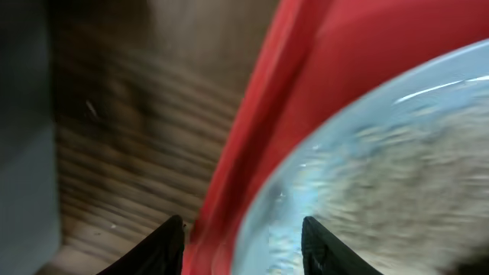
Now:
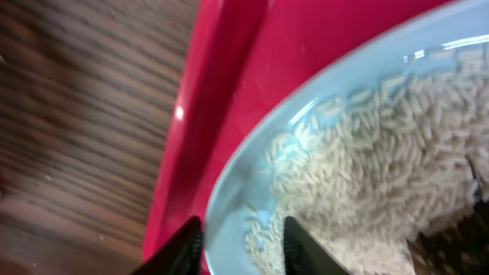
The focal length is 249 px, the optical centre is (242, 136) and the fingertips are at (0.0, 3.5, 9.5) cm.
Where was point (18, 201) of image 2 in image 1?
[75, 252]
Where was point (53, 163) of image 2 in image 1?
[121, 211]
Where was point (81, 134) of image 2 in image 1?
[153, 179]
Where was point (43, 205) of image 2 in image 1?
[99, 255]
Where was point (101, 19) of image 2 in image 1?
[191, 77]
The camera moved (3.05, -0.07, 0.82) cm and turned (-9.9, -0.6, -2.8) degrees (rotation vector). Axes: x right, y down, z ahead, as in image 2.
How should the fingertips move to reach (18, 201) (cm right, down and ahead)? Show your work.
Match in image 1: (75, 252)
Lens distortion: small
Without the rotation = (75, 252) rotated by (9.9, 0.6, 2.8) degrees = (84, 195)
Shift in x = 84 - 18 = 66 px
Pixels from centre = 84 - 242 = -158 px
Depth = (focal length * move right - pixels from centre * move ahead) / shift = (249 * 3.05 - (-158) * 0.82) / 66 = (759.45 - (-129.56)) / 66 = 889.01 / 66 = 13.5 cm
Right of the camera: about -12.3 cm
Down from the camera: about 3.6 cm
Offset = (right, down, depth) - fingertips = (-12.3, 3.6, 13.5) - (0.0, 3.5, 9.5) = (-12.3, 0.1, 4.0) cm
Between the fingers? no
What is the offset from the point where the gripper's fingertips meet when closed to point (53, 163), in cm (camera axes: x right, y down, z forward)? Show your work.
Match in image 1: (121, 211)
Lens distortion: small
Without the rotation = (121, 211) rotated by (9.9, 0.6, 2.8) degrees = (126, 160)
Shift in x = 126 - 53 = 73 px
Pixels from centre = 126 - 242 = -116 px
Depth = (focal length * move right - pixels from centre * move ahead) / shift = (249 * 3.05 - (-116) * 0.82) / 73 = (759.45 - (-95.12)) / 73 = 854.57 / 73 = 11.7 cm
Right of the camera = (x - centre x) * depth / focal length = (53 - 242) * 11.7 / 249 = -8.9 cm
Down from the camera = (y - centre y) * depth / focal length = (163 - 136) * 11.7 / 249 = 1.3 cm
Offset = (right, down, depth) - fingertips = (-8.9, 1.3, 11.7) - (0.0, 3.5, 9.5) = (-8.9, -2.2, 2.2) cm
Between the fingers? no
